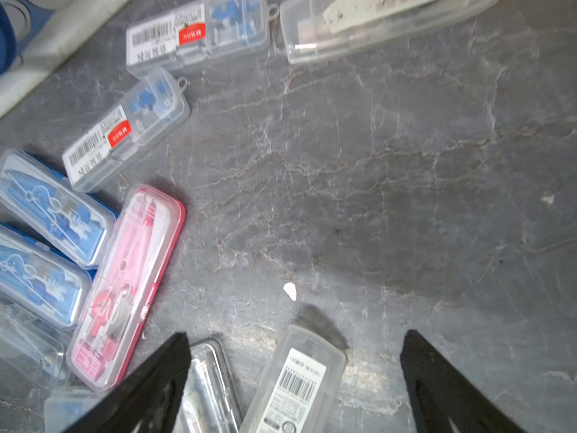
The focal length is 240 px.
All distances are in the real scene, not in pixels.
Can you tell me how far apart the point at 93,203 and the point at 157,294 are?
9.7cm

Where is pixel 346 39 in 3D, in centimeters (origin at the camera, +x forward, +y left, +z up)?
(15.6, -3.8, 10.7)

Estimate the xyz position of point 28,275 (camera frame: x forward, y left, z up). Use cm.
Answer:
(23.1, 24.3, -5.1)

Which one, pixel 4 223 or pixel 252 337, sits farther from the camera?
pixel 4 223

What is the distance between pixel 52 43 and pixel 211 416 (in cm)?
34.3

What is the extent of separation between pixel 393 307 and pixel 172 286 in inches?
6.70

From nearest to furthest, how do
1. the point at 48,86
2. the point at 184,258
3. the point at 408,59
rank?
1. the point at 408,59
2. the point at 184,258
3. the point at 48,86

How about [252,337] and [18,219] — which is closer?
[252,337]

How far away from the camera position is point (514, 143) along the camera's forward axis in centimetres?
14.2

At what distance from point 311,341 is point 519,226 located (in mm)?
139

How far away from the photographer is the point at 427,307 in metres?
0.151

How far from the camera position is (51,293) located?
0.222m

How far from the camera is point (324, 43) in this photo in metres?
0.161

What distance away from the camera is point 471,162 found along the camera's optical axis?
0.485ft

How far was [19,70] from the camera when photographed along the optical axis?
243mm

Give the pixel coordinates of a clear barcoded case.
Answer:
[295, 379]

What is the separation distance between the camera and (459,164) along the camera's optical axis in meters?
0.150

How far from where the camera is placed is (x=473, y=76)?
14.9 centimetres
